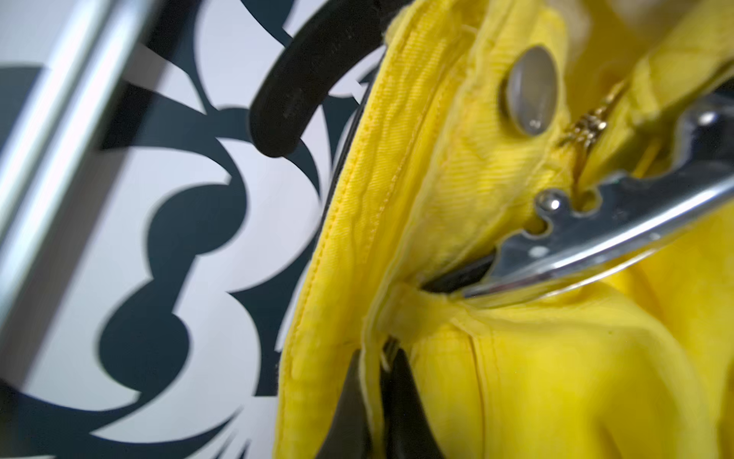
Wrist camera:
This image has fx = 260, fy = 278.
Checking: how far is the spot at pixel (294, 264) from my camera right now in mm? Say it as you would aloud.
Three hundred thirty-six millimetres
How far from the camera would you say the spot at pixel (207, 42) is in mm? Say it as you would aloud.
Two hundred fifty millimetres
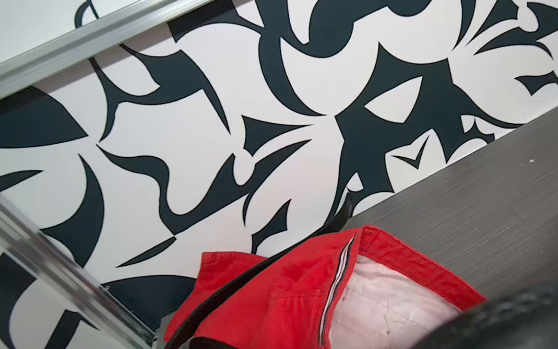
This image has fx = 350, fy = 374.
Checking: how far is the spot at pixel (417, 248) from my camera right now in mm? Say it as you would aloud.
Five hundred fourteen millimetres
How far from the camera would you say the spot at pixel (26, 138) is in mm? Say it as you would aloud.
Five hundred ninety-one millimetres
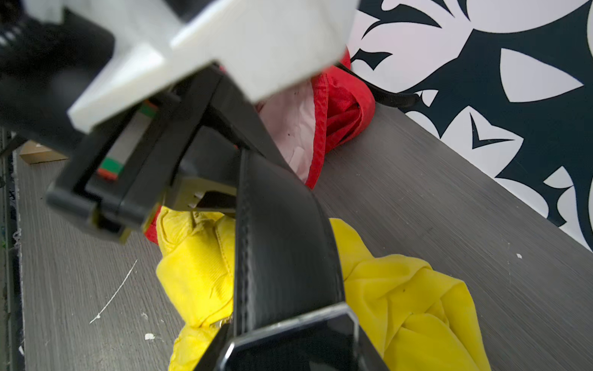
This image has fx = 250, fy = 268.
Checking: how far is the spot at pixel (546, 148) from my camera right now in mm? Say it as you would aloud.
Four hundred eleven millimetres
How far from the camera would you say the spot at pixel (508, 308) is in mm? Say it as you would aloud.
Three hundred thirty millimetres
